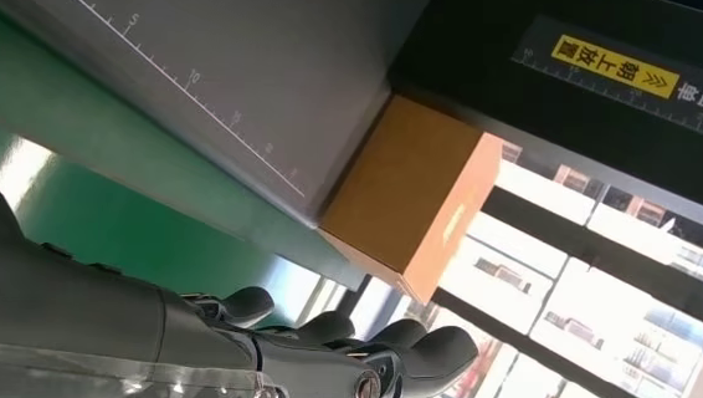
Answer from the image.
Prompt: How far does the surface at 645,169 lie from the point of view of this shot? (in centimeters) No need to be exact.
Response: 41

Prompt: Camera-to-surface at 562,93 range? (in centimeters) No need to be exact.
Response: 44

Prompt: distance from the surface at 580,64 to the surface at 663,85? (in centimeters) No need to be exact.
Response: 6

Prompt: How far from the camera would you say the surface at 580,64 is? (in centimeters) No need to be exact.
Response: 44

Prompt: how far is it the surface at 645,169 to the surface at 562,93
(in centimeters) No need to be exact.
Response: 9

